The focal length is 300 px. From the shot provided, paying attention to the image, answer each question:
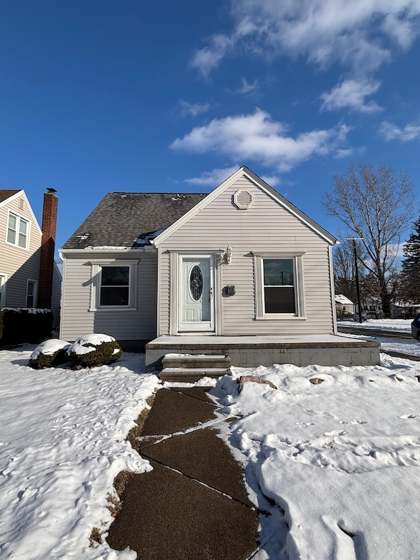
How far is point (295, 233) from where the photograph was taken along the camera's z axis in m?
9.04

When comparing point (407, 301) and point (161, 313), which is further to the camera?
point (407, 301)

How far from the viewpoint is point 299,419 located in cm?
394

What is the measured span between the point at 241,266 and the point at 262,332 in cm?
198

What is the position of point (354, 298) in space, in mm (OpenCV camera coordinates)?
(23278, 2969, 48875)

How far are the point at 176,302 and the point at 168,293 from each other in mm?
329

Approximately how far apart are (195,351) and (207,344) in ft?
1.06

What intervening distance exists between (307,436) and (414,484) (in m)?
1.13

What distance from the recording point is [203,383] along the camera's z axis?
586cm

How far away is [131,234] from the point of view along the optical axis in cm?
1054

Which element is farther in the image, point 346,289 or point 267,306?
point 346,289

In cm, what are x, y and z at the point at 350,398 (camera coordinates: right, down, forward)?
(221, 186, 477)

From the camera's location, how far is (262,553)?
75.9 inches

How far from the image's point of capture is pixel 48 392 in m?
5.36

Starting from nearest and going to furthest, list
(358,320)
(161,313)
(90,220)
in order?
(161,313)
(90,220)
(358,320)

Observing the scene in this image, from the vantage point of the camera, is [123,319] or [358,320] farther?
[358,320]

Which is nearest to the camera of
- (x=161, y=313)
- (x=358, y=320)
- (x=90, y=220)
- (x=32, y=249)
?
(x=161, y=313)

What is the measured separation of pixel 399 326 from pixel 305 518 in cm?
2134

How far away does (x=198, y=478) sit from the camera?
278 cm

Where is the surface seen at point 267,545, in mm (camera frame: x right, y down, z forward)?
(377, 1746, 1987)

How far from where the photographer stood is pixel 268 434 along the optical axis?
347cm

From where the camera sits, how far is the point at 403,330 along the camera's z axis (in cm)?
1723

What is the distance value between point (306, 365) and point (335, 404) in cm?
242
